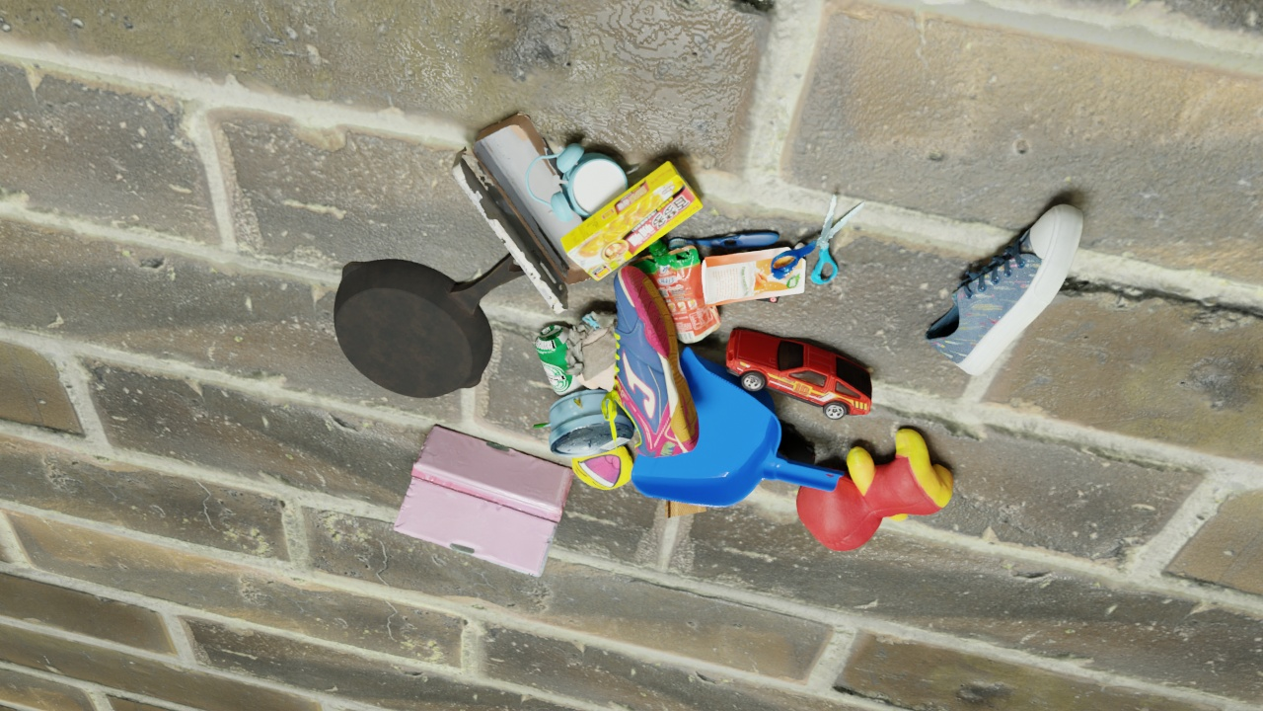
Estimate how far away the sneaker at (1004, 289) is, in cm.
100.3
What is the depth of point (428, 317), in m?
1.190
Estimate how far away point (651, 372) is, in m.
1.036
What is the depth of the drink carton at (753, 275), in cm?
106.4
